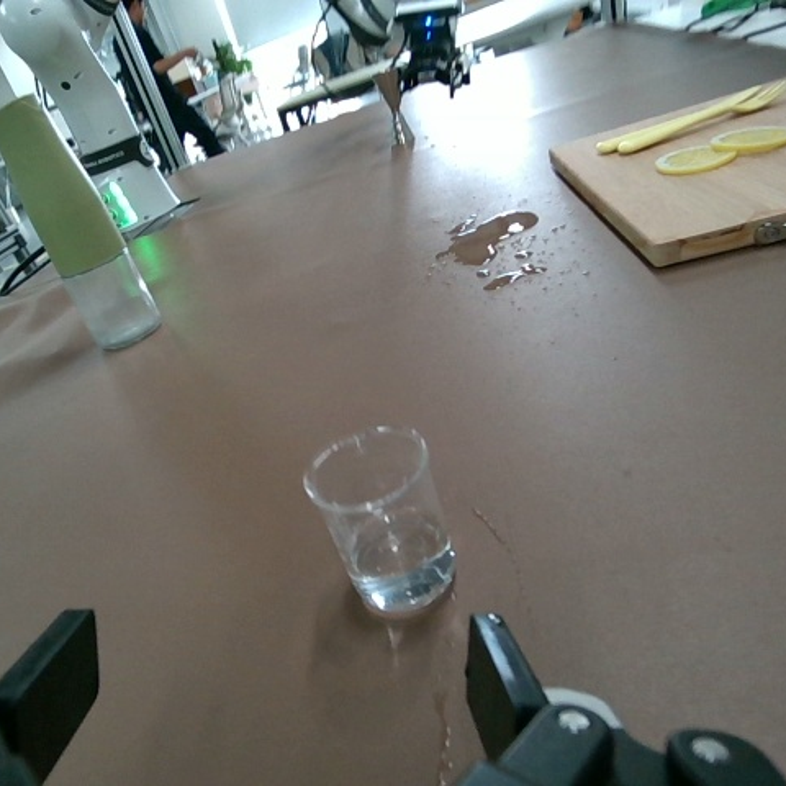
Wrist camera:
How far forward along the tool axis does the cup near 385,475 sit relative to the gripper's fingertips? 10.6cm
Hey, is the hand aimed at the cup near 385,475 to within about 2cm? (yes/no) no
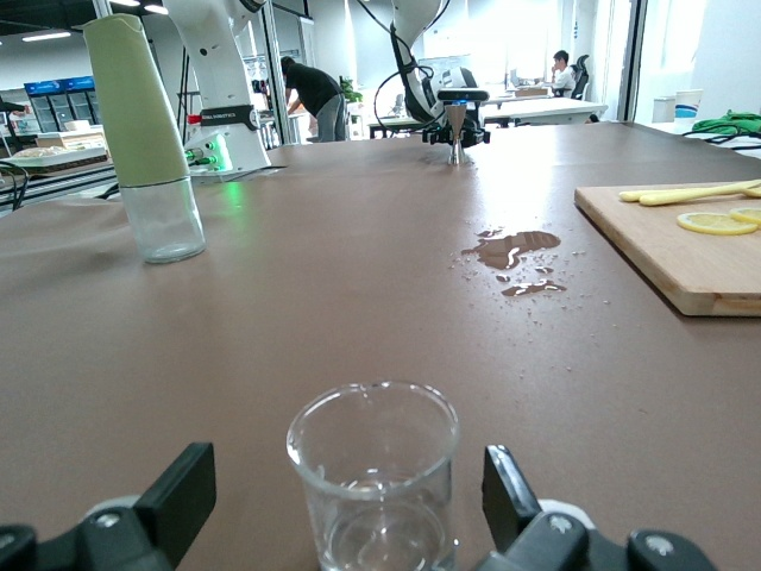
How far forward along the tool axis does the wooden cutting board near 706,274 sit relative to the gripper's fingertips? 14.9cm
